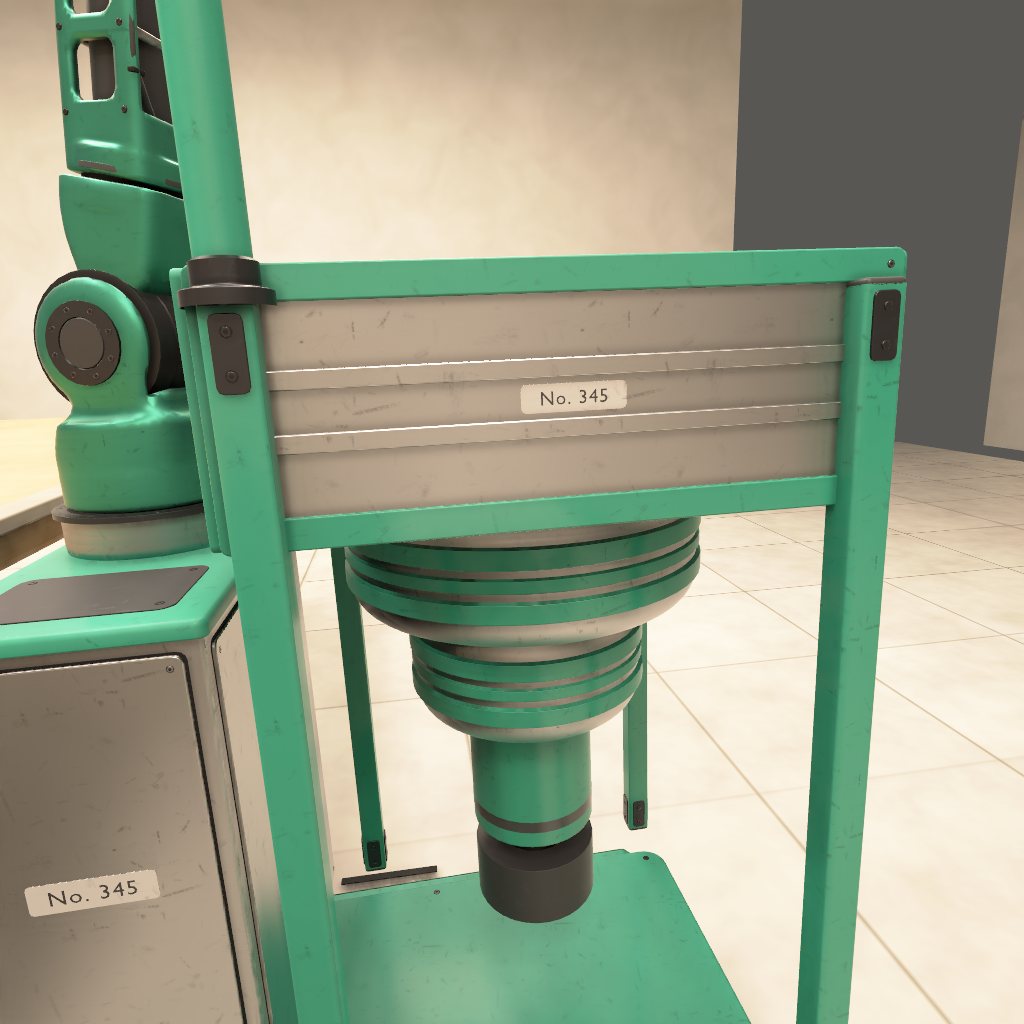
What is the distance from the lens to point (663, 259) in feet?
1.376

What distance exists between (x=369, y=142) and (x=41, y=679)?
5.247 m

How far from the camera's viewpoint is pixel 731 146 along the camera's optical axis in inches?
207.49

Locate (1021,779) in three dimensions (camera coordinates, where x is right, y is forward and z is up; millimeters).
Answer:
(1123, 1497, -590)

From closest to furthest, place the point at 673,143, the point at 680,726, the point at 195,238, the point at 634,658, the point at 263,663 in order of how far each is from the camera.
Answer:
the point at 195,238
the point at 263,663
the point at 634,658
the point at 680,726
the point at 673,143

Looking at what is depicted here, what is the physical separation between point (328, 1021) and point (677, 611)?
2.192 m

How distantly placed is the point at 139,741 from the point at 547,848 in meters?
0.445

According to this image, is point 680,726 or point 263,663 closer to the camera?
point 263,663

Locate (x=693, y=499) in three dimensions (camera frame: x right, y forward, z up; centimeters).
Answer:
(12.2, 45.7, 0.8)

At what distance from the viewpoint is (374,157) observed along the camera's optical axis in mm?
4882

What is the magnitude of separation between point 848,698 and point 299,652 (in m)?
0.386

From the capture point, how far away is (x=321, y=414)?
40.9 cm

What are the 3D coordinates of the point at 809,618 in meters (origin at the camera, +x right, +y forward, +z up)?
(1.065, 2.431, -0.381)

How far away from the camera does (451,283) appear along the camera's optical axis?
402mm

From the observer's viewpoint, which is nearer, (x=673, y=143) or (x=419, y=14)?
(x=419, y=14)

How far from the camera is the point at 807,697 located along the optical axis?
6.168ft

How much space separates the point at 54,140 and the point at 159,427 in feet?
17.668

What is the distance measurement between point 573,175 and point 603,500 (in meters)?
5.338

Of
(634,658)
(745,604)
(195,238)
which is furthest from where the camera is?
(745,604)

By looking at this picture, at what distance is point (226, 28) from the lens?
457.0cm

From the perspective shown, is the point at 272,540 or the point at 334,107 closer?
the point at 272,540

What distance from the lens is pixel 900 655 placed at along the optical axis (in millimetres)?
2116

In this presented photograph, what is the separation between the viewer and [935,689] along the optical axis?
1.900 meters
